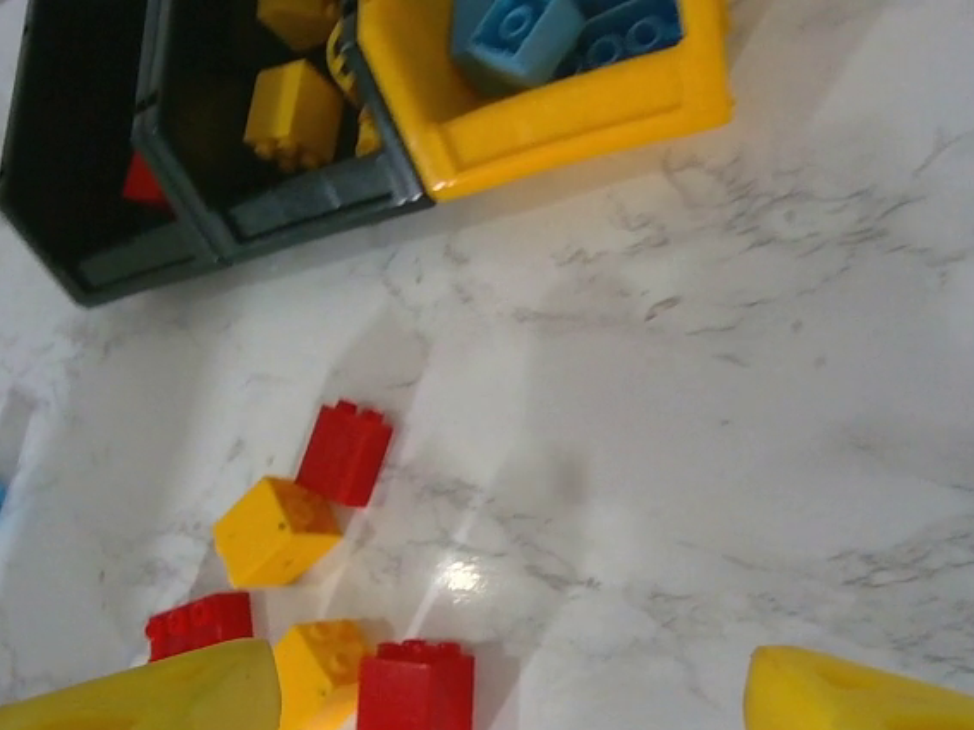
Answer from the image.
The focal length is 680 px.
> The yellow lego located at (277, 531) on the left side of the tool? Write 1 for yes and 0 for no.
1
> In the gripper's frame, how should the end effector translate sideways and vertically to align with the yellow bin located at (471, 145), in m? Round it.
Left: 0.02 m / up: 0.06 m
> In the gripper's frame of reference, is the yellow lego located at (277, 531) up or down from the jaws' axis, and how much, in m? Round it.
Down: 0.09 m
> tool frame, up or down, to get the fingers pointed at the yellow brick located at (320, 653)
Down
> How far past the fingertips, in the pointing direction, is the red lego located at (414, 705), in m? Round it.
0.10 m
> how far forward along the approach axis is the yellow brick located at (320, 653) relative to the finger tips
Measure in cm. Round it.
13 cm
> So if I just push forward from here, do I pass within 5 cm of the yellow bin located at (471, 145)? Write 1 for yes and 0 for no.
0
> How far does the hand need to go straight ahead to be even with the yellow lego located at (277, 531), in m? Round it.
0.16 m
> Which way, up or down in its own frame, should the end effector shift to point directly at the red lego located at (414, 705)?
Down
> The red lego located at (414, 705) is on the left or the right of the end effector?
Left
